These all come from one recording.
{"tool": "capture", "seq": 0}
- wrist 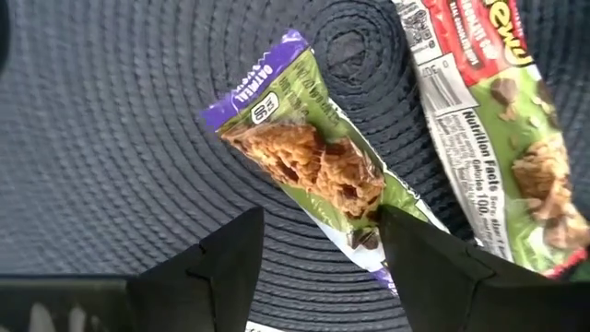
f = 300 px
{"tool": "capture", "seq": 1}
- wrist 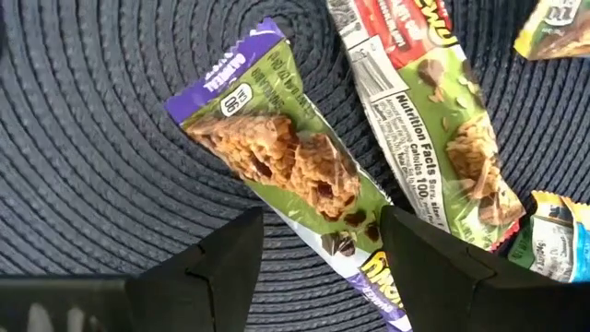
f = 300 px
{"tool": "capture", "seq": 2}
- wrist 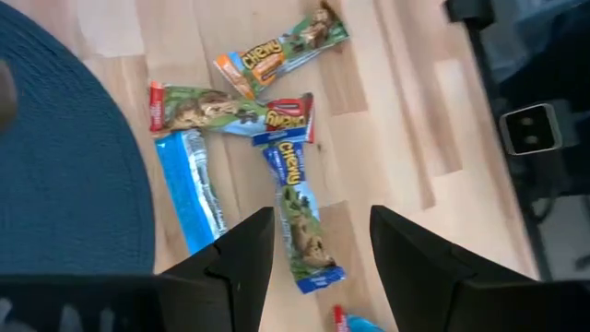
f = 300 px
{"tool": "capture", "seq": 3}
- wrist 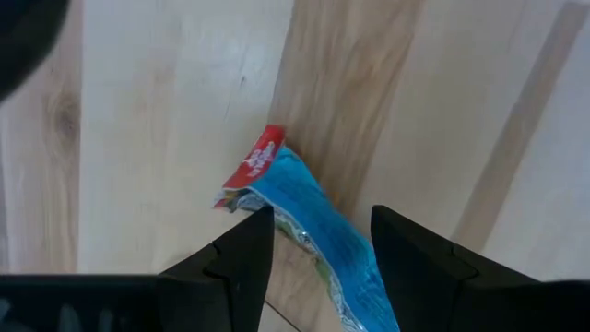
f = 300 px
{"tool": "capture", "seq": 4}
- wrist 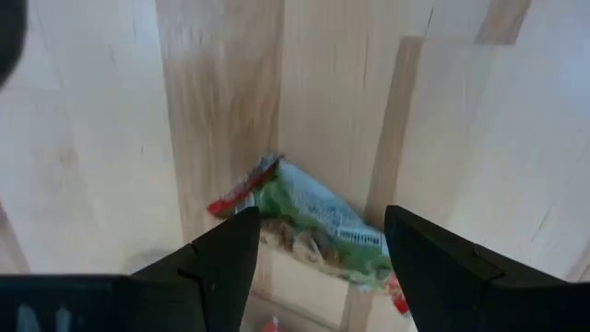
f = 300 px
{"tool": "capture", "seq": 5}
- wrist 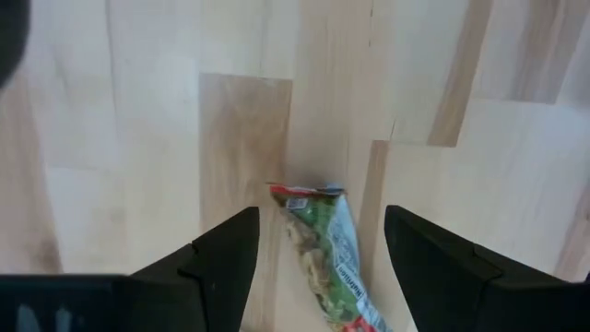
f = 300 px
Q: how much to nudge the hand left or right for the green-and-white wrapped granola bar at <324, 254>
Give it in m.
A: 0.003 meters to the right.
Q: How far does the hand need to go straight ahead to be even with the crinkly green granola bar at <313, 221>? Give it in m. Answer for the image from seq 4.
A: 0.017 meters.
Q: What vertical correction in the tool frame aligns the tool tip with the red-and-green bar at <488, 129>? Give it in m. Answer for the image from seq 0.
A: 0.035 meters up.
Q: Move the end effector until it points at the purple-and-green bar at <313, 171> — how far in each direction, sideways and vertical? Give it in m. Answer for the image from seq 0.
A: 0.005 meters to the left, 0.021 meters up.
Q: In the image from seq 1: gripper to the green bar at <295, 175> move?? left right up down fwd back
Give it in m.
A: 0.011 meters to the left, 0.020 meters up, 0.007 meters back.
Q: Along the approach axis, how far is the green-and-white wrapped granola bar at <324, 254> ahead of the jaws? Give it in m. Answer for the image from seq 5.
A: 0.024 meters.
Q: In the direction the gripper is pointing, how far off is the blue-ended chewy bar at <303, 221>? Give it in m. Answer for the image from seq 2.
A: 0.099 meters.
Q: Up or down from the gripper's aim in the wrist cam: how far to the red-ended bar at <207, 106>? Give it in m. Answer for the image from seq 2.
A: 0.025 meters up.
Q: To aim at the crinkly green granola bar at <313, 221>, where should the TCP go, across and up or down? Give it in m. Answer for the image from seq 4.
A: 0.003 meters to the left, 0.010 meters down.
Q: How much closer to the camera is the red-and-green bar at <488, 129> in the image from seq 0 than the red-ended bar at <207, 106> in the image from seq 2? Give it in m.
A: 0.121 meters.
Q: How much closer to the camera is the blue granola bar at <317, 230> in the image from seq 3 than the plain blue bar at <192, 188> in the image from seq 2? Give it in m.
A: 0.086 meters.
